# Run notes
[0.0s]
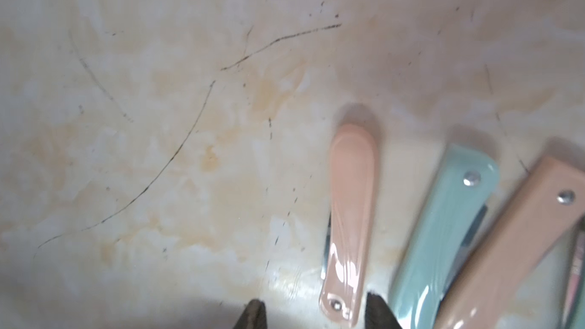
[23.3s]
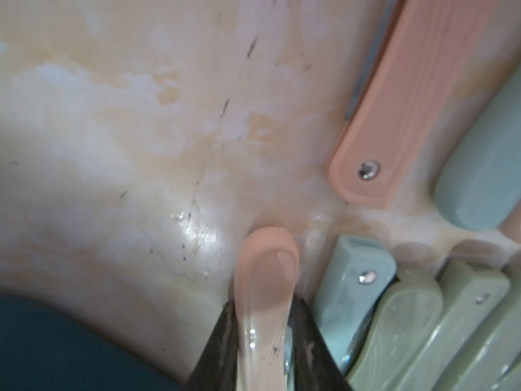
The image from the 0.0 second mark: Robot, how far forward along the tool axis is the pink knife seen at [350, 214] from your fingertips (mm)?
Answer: 53
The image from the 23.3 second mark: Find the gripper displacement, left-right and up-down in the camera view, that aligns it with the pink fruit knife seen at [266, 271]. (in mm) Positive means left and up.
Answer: (0, 27)
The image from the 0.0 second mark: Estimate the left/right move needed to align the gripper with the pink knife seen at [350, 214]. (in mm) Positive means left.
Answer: -16
